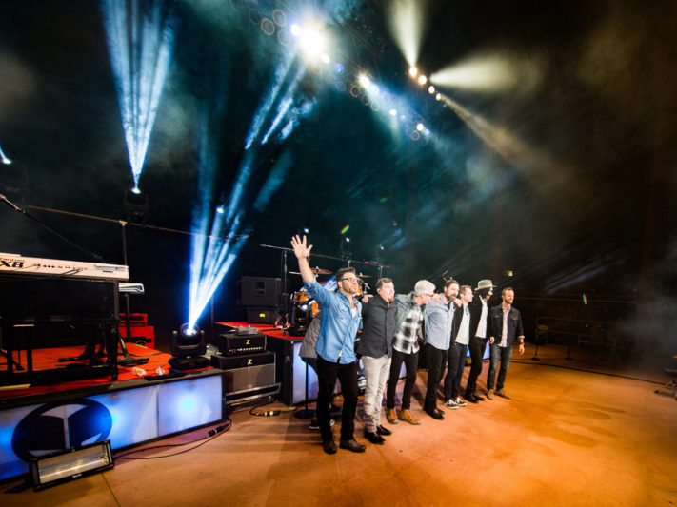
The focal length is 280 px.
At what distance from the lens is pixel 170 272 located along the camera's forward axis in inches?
255

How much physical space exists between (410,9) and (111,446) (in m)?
7.36

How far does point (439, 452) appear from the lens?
308cm

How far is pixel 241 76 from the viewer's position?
4961mm

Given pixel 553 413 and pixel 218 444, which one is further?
pixel 553 413

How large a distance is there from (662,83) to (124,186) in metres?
12.6

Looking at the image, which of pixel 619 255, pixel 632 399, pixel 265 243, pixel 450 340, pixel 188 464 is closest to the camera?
pixel 188 464

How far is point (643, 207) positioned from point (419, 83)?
8835 mm

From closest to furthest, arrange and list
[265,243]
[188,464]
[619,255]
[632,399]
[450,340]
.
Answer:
[188,464], [450,340], [632,399], [265,243], [619,255]

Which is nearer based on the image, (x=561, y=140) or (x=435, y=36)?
(x=435, y=36)

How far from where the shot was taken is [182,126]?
18.0ft

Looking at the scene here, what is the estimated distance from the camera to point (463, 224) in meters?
10.8

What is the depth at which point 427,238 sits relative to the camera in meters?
10.5

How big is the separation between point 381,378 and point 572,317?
10.6 metres

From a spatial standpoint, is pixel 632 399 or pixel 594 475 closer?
pixel 594 475

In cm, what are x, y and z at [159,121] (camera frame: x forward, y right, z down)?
(521, -336, -248)

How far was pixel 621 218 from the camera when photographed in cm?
967

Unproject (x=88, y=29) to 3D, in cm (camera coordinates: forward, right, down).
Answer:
(363, -328, -293)

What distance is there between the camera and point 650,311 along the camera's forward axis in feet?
29.5

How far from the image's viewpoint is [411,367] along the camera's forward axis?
3747mm

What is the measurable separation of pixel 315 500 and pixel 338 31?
658 cm

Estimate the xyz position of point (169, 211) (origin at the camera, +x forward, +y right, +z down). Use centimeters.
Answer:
(636, -388, -96)

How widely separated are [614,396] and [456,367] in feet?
11.3
